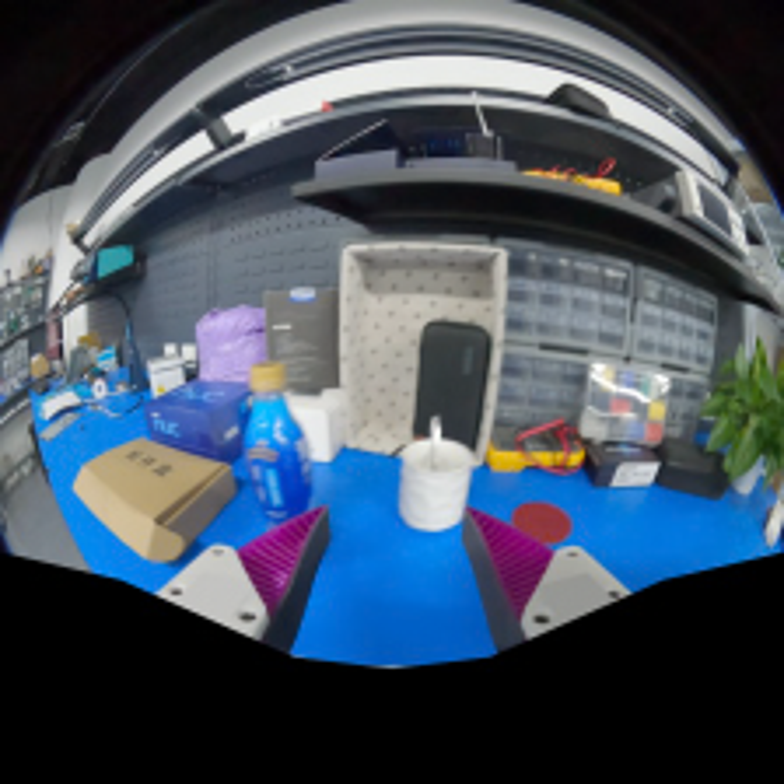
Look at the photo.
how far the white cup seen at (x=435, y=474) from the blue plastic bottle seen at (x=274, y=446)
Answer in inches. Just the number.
6.7
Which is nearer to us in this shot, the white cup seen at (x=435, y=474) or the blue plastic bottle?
blue plastic bottle
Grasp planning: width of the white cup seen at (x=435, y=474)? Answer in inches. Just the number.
3.1
